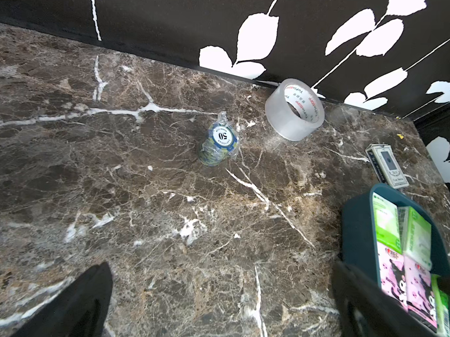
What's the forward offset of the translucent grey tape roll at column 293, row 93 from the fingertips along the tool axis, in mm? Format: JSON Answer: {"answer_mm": 362}
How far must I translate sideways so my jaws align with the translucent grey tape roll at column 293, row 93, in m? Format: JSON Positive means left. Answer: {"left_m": -0.130}
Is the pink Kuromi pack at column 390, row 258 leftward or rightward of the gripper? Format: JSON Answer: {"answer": "right"}
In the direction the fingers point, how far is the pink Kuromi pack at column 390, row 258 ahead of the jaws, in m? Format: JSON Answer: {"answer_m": 0.139}
